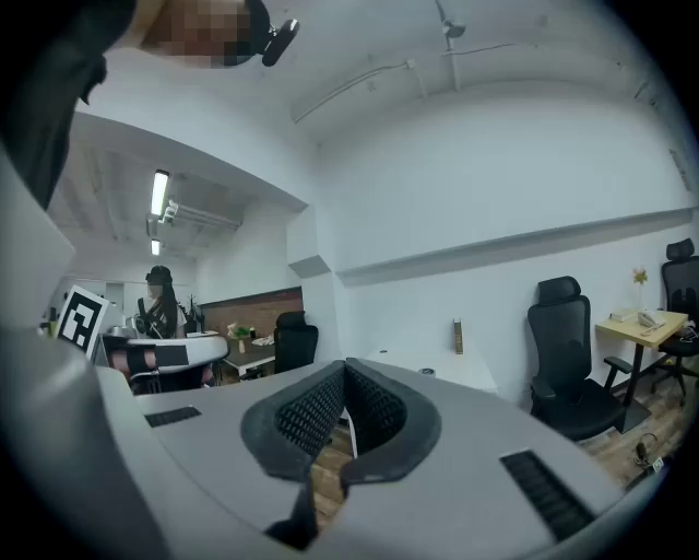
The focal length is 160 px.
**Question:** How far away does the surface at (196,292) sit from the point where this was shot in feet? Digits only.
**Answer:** 13.8

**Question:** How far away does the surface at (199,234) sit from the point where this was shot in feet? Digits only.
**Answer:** 10.6

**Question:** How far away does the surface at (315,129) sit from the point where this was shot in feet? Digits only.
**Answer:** 5.0

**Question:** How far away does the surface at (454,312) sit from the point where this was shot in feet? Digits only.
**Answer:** 3.5

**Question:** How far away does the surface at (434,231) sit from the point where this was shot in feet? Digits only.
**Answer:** 3.5

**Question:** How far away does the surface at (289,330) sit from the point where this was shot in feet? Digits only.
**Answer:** 4.8

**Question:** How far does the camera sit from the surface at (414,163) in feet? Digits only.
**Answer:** 3.8

